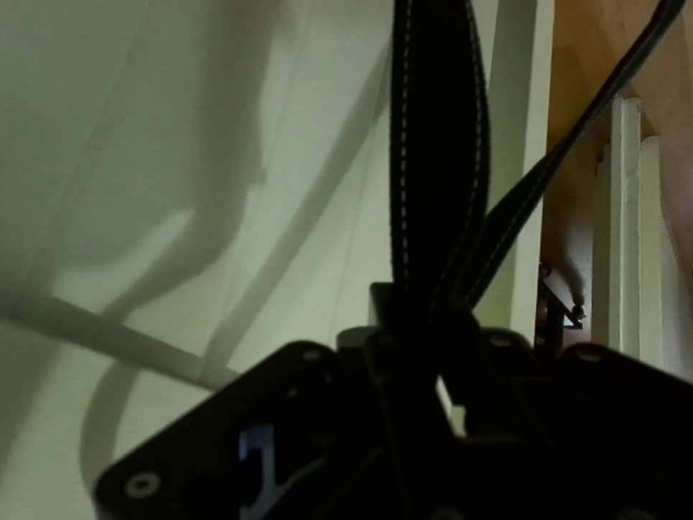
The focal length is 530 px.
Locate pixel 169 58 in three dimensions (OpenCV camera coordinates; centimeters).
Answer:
(-7.7, -8.7, 22.6)

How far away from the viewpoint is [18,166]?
17.2cm

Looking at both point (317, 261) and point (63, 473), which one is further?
point (317, 261)

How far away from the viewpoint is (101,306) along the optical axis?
193mm

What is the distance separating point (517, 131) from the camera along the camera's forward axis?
531 mm

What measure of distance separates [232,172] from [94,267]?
83mm

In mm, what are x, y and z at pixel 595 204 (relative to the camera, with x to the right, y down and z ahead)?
(753, -170, 1664)

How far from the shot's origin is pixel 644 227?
4.825ft

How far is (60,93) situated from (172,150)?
0.05 metres

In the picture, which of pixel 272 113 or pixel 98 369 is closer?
pixel 98 369

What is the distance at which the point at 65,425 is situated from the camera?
0.16 m

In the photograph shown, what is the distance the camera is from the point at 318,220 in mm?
306

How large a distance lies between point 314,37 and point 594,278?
138.0 cm

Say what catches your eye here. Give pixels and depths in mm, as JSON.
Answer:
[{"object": "white-stitched strap", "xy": [438, 144], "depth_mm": 150}]

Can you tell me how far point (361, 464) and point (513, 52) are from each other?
1.890ft

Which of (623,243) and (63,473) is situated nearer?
(63,473)

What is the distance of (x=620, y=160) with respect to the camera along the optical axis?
57.74 inches

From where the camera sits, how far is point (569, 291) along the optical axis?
282.2 cm
